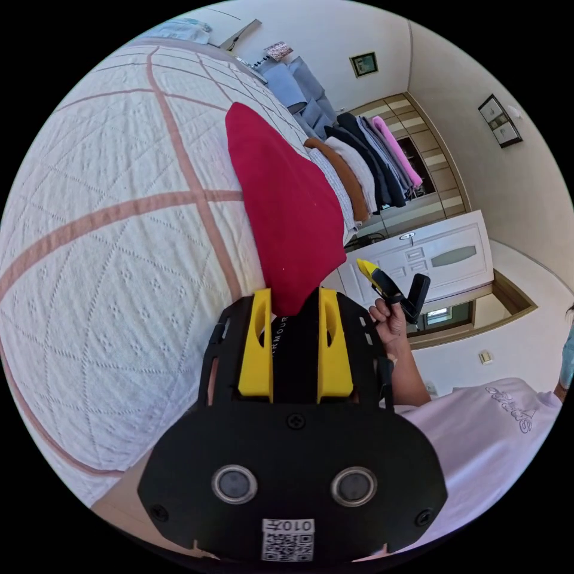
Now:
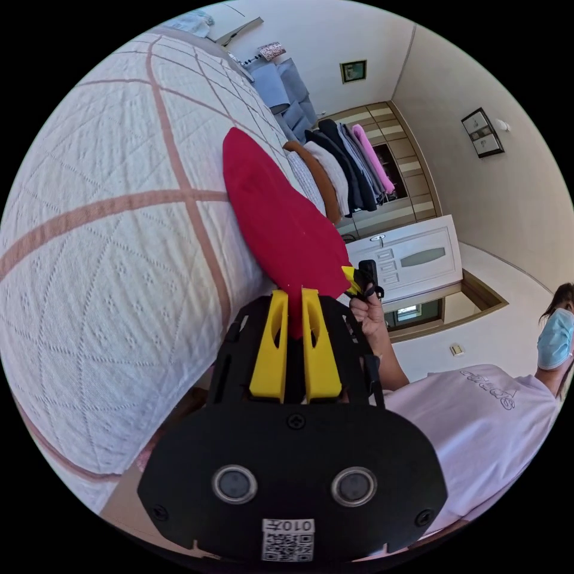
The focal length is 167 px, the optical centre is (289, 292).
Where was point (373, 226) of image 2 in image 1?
[402, 224]
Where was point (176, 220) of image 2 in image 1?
[185, 223]
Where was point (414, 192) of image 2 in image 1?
[441, 187]
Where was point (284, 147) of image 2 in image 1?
[305, 144]
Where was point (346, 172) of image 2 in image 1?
[371, 166]
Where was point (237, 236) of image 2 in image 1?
[255, 237]
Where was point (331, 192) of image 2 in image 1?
[357, 188]
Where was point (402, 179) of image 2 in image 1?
[428, 173]
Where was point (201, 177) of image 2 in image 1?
[214, 177]
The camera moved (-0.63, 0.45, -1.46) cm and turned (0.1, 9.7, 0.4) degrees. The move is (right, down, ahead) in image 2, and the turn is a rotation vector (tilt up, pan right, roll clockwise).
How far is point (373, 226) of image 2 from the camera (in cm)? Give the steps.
Match in image 1: (402, 224)
Lens distortion: too large to triangulate
Estimated depth ≈ 304.2 cm
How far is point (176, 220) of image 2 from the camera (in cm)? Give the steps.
Match in image 1: (185, 223)
Lens distortion: too large to triangulate
Estimated depth ≈ 10.3 cm
